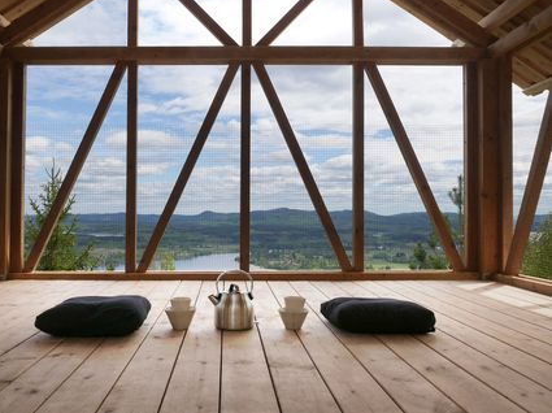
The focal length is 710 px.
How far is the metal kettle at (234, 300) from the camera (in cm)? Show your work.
Edge pixels: (231, 270), (231, 331)
Physical size ≈ 33.4 cm
Apparent size = 331 − 270 = 61 px
Depth = focal length × physical size / apparent size = 710 × 33.4 / 61 = 388.8 cm
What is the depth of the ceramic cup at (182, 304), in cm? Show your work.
Edge pixels: (170, 303), (191, 302)
Physical size ≈ 11.8 cm
Apparent size = √((191 − 170)² + (303 − 302)²) = 21 px
Depth = focal length × physical size / apparent size = 710 × 11.8 / 21 = 399.0 cm
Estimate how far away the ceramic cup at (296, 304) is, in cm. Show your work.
Edge pixels: (283, 303), (305, 303)
Physical size ≈ 12.0 cm
Apparent size = 305 − 283 = 22 px
Depth = focal length × physical size / apparent size = 710 × 12.0 / 22 = 387.3 cm
